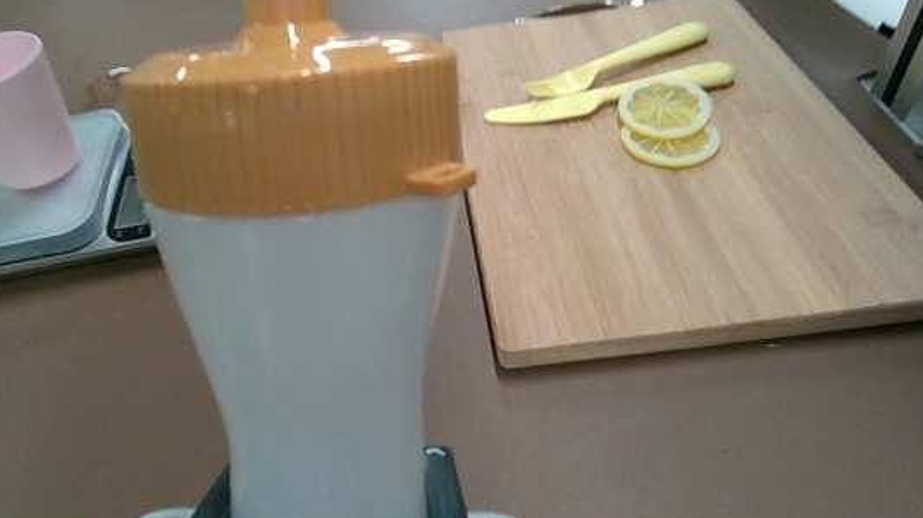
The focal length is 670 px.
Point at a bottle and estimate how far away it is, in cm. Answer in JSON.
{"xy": [302, 169], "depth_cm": 8.4}
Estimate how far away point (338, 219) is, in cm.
8.7
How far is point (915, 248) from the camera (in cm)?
33.3
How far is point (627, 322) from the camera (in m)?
0.329
